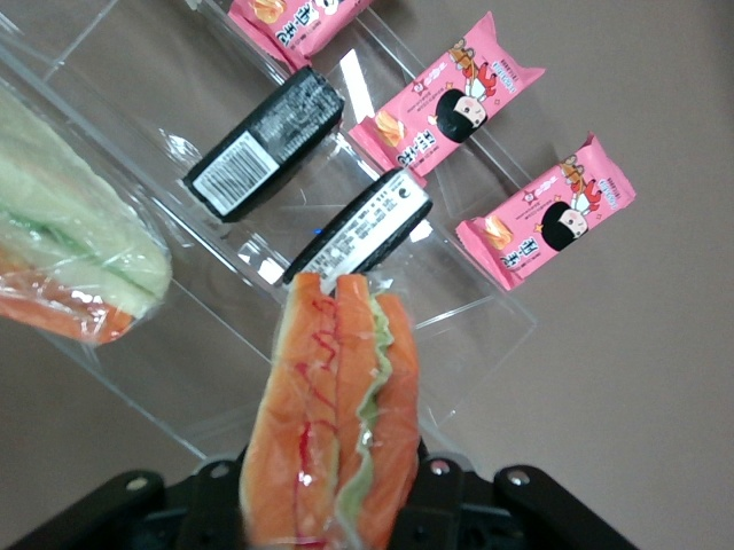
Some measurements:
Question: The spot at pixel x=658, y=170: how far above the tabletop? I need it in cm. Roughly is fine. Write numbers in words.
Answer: Zero centimetres.

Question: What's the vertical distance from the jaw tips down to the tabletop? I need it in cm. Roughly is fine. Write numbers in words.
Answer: Nineteen centimetres.

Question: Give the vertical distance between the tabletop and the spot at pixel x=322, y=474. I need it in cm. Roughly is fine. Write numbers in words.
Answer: Twenty-four centimetres.

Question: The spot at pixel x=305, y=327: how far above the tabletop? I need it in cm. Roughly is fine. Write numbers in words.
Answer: Twenty-one centimetres.

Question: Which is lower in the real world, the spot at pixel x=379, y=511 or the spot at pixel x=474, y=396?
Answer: The spot at pixel x=474, y=396.

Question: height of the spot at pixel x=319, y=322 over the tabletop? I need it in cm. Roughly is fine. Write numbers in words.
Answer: Twenty-one centimetres.

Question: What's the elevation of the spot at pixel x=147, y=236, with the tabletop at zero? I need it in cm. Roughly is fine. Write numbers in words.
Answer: Sixteen centimetres.

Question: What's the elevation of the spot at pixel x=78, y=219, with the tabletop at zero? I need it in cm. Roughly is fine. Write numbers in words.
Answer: Nineteen centimetres.

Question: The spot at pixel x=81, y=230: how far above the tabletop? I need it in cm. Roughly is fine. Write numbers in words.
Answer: Eighteen centimetres.

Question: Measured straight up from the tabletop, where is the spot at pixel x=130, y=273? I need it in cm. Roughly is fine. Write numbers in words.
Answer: Seventeen centimetres.

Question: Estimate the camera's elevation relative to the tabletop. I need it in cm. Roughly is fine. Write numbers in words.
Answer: Thirty-four centimetres.

